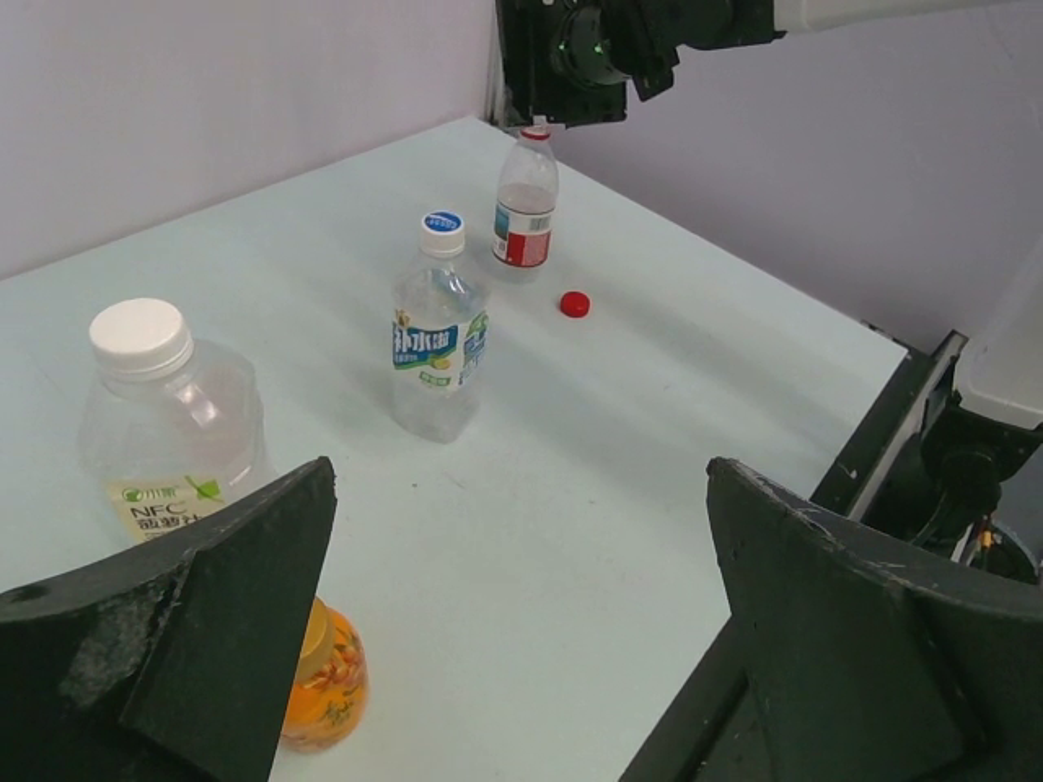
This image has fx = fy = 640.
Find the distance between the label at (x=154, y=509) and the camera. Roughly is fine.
approx. 33 centimetres
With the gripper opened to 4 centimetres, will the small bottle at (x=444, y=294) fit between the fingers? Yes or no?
no
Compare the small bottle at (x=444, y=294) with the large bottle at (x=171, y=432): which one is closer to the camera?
the large bottle
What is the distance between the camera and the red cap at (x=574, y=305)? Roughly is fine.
approx. 68 centimetres
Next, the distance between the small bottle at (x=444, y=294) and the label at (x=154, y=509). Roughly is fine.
approx. 22 centimetres
